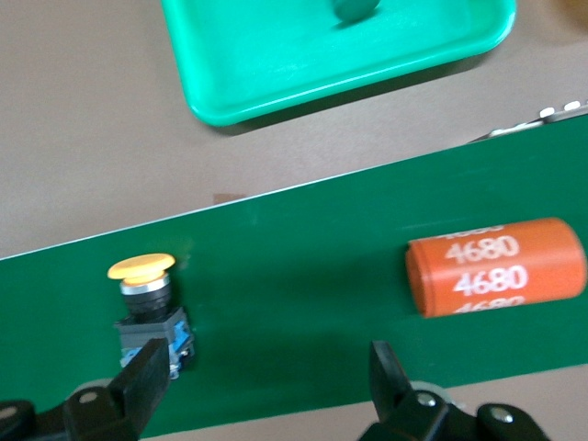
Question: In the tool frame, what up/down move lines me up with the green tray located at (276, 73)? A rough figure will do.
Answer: Up 17 centimeters.

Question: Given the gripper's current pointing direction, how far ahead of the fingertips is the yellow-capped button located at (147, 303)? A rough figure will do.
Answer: 6 centimeters.

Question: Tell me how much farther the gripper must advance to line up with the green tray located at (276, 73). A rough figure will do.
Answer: 15 centimeters.

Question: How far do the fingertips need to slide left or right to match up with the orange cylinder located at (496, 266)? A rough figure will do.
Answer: Right 12 centimeters.

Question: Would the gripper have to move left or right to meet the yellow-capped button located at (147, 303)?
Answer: Left.

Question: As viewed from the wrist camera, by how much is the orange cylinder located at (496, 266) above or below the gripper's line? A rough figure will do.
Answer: Up 3 centimeters.

